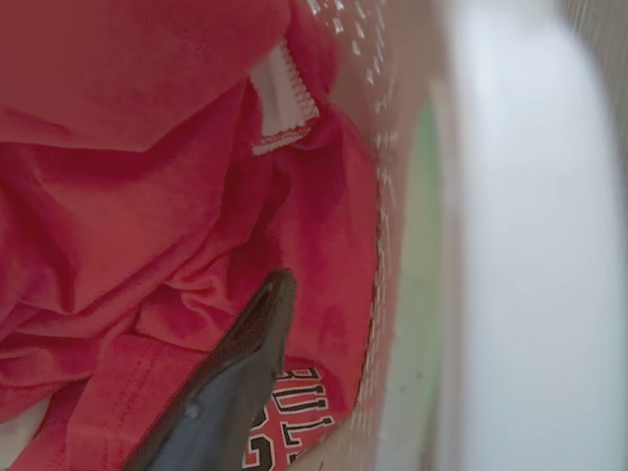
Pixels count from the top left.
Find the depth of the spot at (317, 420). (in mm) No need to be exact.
163 millimeters
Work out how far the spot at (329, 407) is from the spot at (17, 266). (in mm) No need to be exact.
113 millimeters
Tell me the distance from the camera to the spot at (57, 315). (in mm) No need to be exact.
159 millimeters
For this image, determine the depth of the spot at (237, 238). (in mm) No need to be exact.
152 millimeters
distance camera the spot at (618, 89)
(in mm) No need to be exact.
157 millimeters
